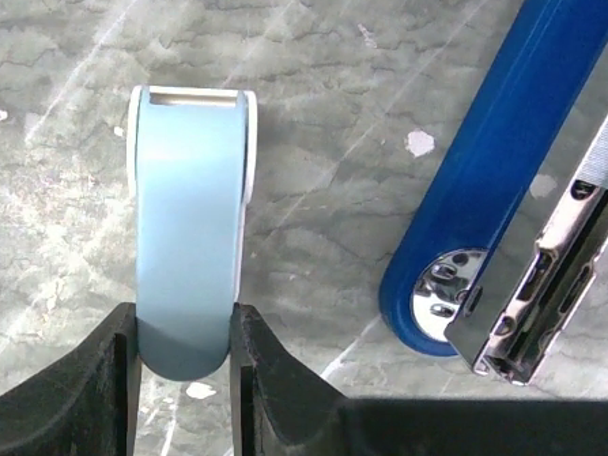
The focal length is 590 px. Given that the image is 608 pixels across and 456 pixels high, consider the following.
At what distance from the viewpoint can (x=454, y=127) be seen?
15.6 cm

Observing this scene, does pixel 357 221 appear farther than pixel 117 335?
Yes

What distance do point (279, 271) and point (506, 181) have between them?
0.202ft

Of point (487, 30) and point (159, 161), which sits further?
point (487, 30)

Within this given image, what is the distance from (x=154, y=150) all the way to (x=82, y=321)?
0.232ft

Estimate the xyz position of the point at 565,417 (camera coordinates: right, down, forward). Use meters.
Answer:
(0.015, 0.011, 0.037)

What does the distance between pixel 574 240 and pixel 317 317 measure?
0.226ft

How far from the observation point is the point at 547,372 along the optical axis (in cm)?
19.1

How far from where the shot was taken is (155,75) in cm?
13.9

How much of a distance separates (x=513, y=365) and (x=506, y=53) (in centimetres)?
7.2

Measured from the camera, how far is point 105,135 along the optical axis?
0.468ft

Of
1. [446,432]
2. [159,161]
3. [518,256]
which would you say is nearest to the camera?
[446,432]

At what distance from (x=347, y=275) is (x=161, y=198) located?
0.220 ft

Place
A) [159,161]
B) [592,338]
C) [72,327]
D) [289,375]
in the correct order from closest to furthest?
[289,375] < [159,161] < [72,327] < [592,338]

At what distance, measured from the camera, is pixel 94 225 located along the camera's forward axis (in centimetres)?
15.1

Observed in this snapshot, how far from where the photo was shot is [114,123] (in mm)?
142

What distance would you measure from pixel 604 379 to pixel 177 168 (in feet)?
0.499

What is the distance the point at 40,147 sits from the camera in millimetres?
141

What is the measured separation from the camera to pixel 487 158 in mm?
153

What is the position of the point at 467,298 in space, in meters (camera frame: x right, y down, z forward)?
(0.039, 0.017, 0.150)

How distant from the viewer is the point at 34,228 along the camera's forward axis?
14.8 centimetres

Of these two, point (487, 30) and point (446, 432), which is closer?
point (446, 432)

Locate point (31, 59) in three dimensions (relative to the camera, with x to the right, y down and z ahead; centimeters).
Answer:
(-6.5, -4.0, 13.3)
